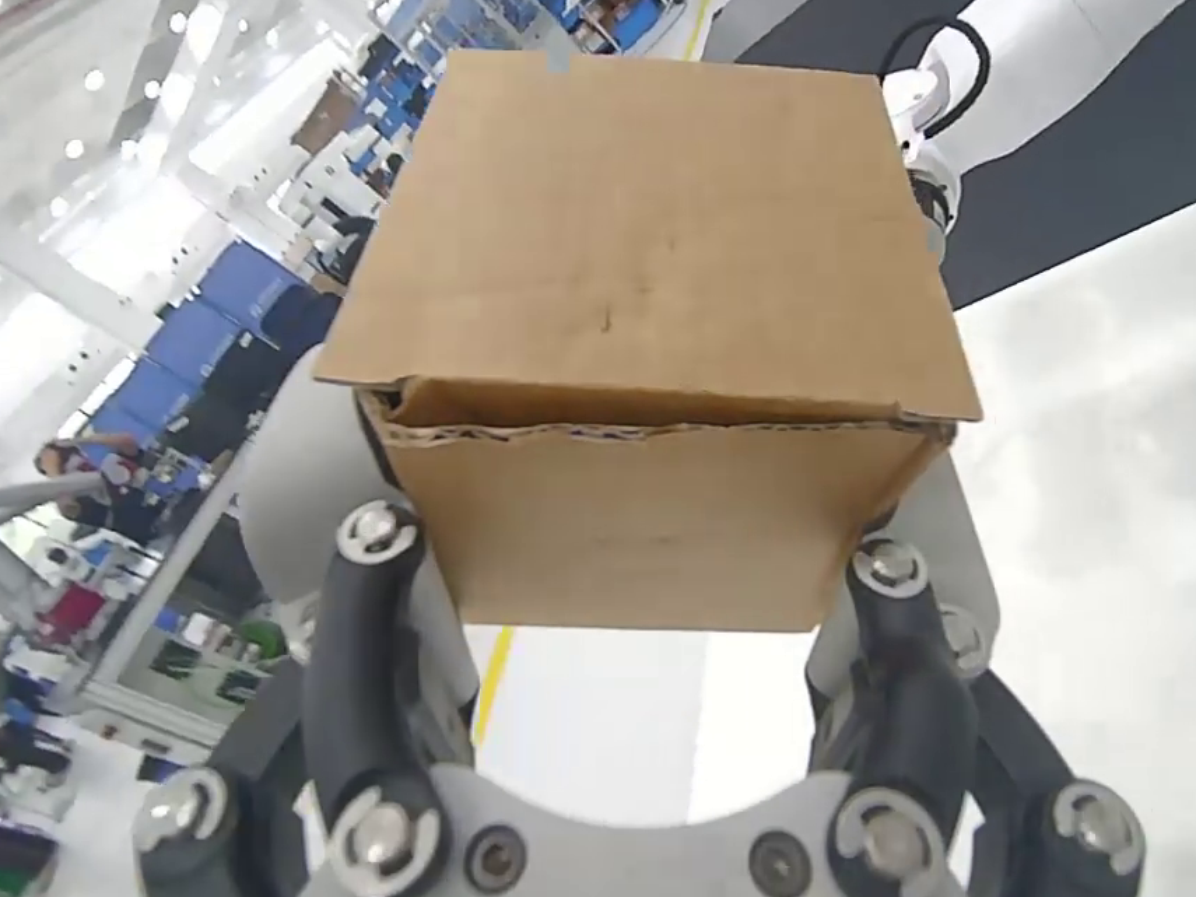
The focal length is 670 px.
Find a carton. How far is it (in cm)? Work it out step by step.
Position in the image: (632, 321)
Edge pixels: (329, 331), (963, 354)
Apparent size = √((963 − 329)² + (354 − 331)²) = 634 px
True size ≈ 8.0 cm
Depth = focal length × true size / apparent size = 670 × 8.0 / 634 = 8.5 cm
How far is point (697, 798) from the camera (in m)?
0.630
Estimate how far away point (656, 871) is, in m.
0.059
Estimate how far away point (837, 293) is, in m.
0.090
